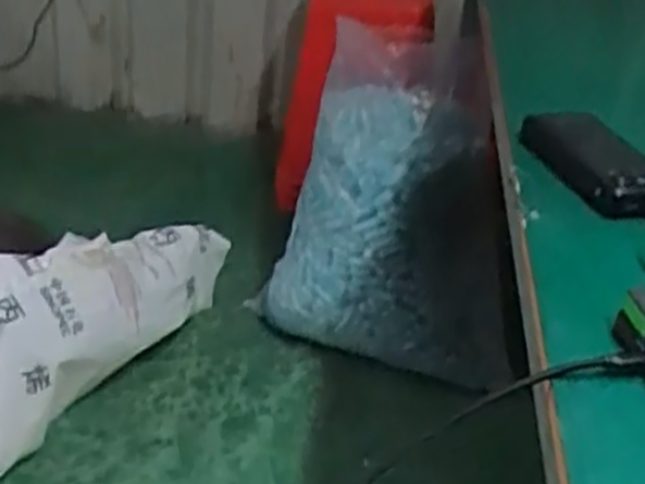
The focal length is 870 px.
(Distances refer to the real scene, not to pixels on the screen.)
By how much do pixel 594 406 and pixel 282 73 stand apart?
176.1 centimetres

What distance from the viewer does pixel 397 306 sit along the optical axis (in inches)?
57.60

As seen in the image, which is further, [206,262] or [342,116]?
[206,262]

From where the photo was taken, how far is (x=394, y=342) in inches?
58.67

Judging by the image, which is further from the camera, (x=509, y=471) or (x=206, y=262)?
(x=206, y=262)

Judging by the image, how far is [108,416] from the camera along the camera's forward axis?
1382 millimetres

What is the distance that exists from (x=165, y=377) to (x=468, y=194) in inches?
23.59

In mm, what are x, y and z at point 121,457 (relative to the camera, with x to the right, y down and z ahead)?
(-314, 336, 1336)

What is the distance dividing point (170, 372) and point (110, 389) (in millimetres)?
130

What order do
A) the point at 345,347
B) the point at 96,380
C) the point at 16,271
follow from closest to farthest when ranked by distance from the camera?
the point at 16,271
the point at 96,380
the point at 345,347

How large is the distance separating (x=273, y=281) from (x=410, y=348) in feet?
0.924

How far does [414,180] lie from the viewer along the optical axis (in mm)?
1452

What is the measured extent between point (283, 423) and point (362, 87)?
1.922 feet

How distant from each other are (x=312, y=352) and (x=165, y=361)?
0.892ft

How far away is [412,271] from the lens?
4.747 ft

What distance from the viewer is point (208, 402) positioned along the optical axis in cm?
142.9

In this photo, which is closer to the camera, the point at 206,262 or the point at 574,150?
the point at 574,150

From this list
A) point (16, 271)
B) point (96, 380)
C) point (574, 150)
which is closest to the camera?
point (574, 150)

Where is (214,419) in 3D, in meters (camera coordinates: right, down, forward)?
(-0.180, 0.296, 1.435)

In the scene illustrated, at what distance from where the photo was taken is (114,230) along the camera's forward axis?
1.720 meters

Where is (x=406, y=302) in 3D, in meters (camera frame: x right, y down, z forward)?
(0.140, 0.102, 1.461)

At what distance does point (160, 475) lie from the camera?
133.6 cm

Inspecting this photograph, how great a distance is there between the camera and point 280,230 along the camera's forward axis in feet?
5.768
